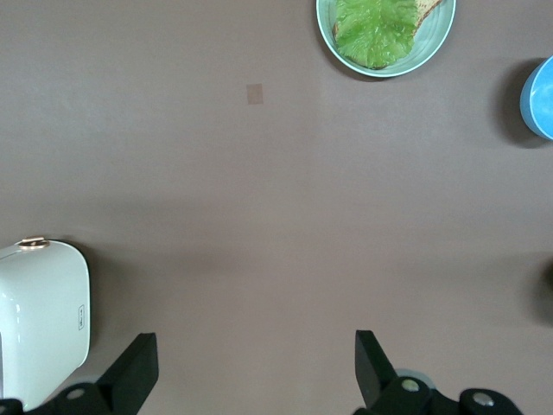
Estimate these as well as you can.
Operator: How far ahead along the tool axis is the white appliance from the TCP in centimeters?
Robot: 29.3
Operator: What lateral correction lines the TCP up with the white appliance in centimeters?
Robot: left by 31.6
